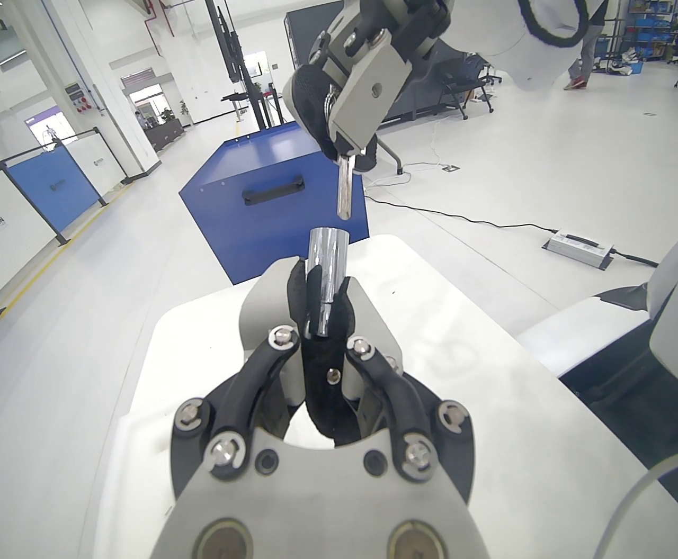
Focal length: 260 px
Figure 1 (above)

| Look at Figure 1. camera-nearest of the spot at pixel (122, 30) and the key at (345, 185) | The key at (345, 185) |
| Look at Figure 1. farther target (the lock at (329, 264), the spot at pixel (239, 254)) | The spot at pixel (239, 254) |
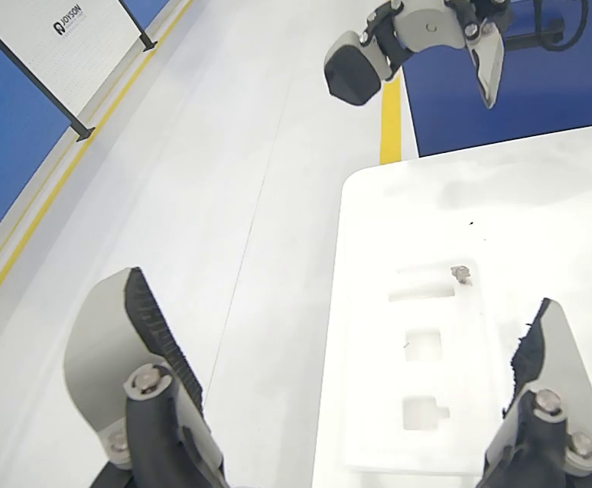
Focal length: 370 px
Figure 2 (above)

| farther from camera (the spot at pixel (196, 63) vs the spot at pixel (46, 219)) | The spot at pixel (196, 63) |
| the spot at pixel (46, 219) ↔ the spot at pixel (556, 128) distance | 304.2 cm |
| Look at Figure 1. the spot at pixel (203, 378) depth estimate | 42.3 cm |
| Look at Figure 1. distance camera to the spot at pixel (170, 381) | 43.0 cm |
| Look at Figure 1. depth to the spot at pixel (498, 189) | 190.3 cm |
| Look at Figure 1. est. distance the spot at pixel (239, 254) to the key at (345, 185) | 57.2 cm |
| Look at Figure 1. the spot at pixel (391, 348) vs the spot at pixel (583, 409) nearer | The spot at pixel (391, 348) |
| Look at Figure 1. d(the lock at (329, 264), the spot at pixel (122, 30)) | 808.0 cm |
